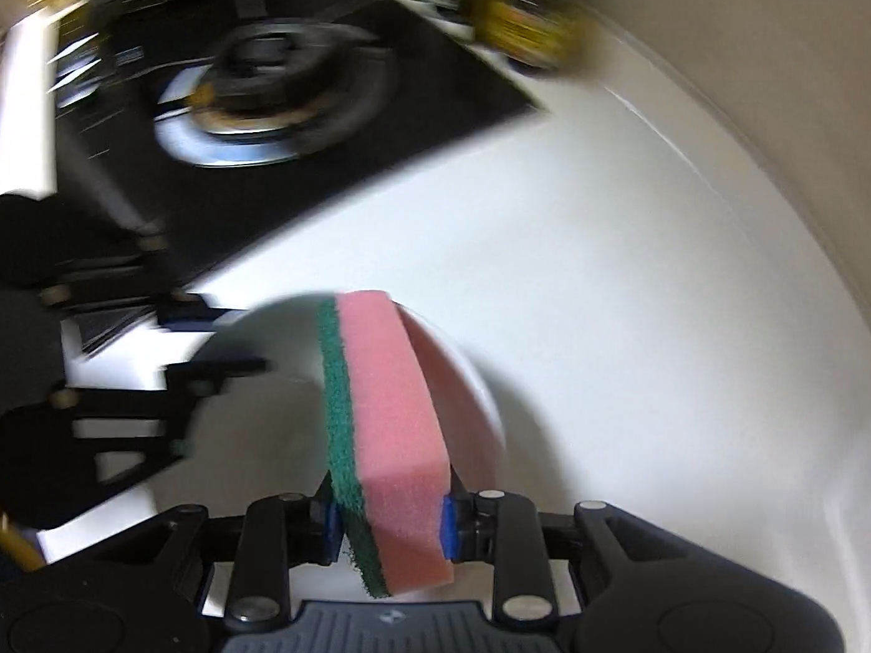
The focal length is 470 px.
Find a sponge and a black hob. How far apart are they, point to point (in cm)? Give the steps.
Sponge: pixel (388, 457), depth: about 11.0 cm
Black hob: pixel (429, 94), depth: about 34.7 cm
Gap in the image plane: about 25.2 cm
Depth gap = 34.7 - 11.0 = 23.7 cm
Total distance = sqrt(gap in the image plane^2 + depth gap^2) = sqrt(25.2^2 + 23.7^2) = 34.6 cm
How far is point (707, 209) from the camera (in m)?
0.298
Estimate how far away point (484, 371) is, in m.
0.277
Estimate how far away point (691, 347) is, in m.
0.269
